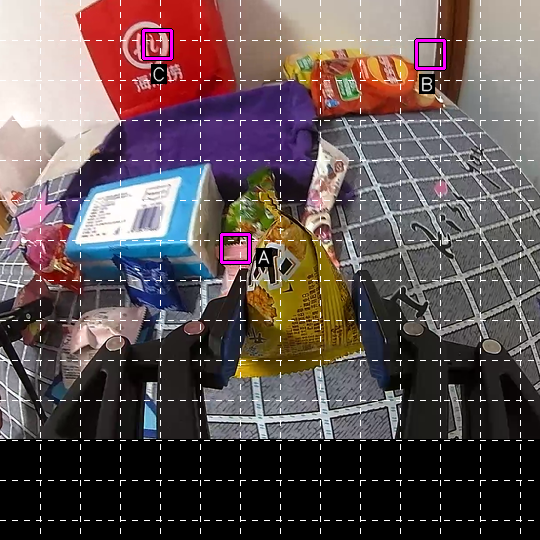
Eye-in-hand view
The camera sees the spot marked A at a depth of 8.4 inches.
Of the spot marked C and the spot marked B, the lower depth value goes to the spot marked C.
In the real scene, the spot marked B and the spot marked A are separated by 23.6 inches, point to point.
